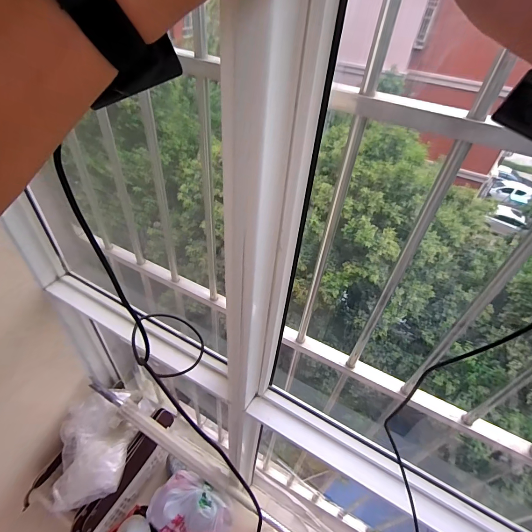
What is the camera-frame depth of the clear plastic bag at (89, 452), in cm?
109.5
